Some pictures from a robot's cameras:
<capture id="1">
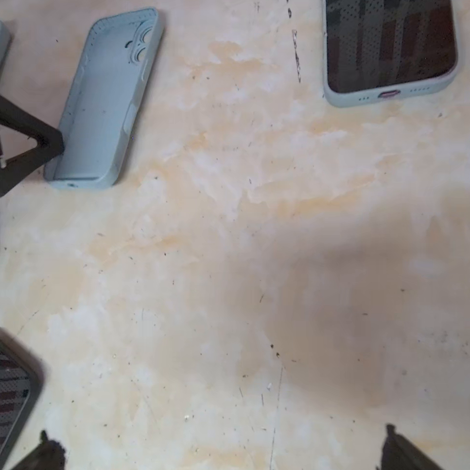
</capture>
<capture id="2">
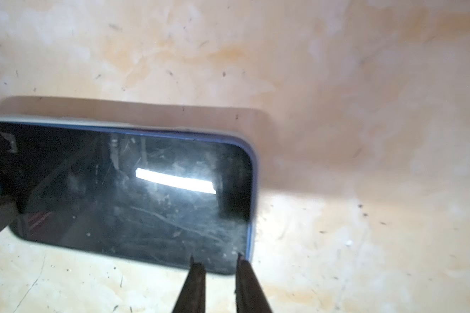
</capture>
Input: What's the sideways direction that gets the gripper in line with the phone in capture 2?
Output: left
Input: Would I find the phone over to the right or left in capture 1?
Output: right
